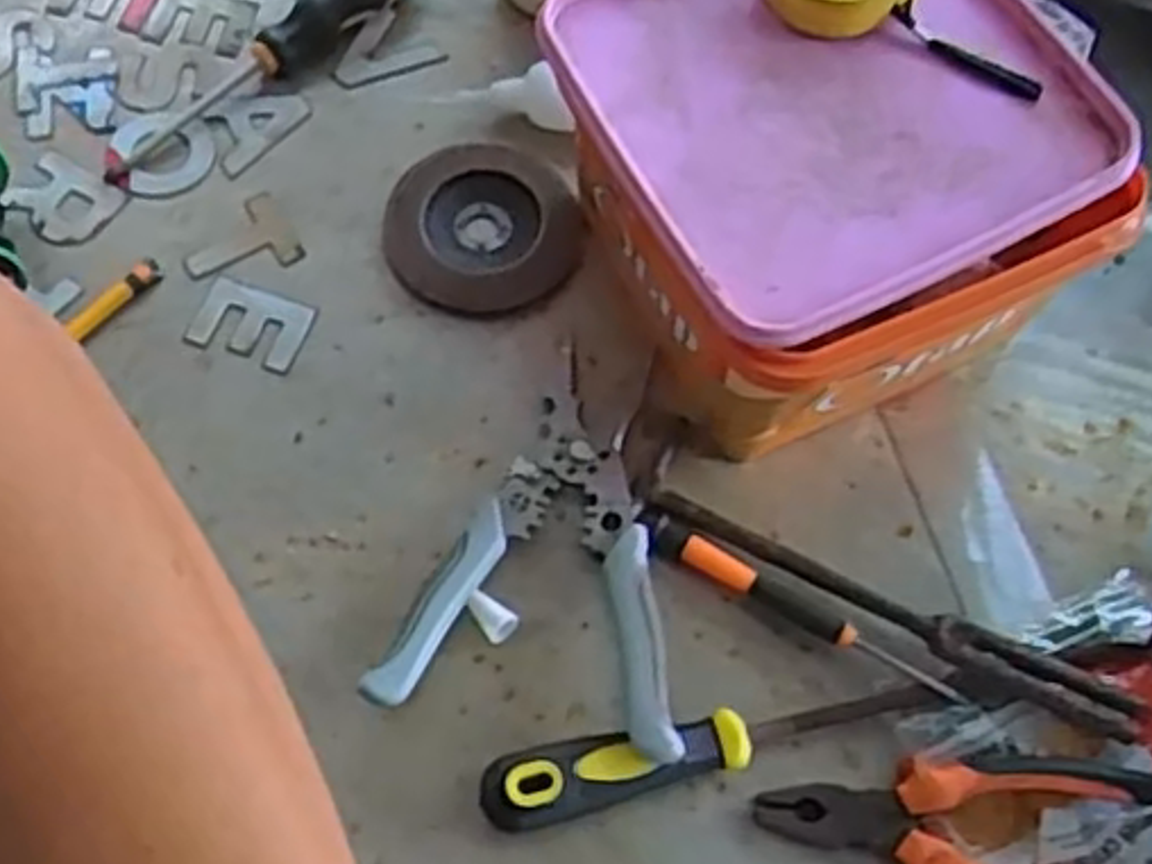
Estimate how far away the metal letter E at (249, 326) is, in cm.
62.5
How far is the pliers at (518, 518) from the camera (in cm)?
56.8
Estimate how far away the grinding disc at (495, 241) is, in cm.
64.6
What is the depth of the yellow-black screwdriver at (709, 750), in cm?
53.3
